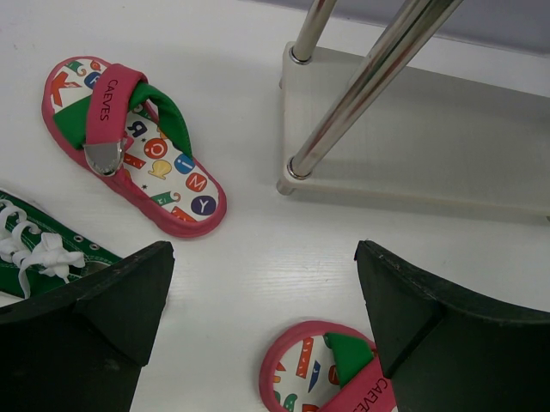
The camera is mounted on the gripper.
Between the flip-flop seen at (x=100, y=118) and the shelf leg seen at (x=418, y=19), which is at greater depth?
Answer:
the flip-flop
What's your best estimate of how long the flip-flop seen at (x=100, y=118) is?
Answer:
24.7 centimeters
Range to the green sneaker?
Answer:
27.7 centimeters
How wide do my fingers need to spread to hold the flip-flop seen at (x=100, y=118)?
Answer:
11.9 centimeters
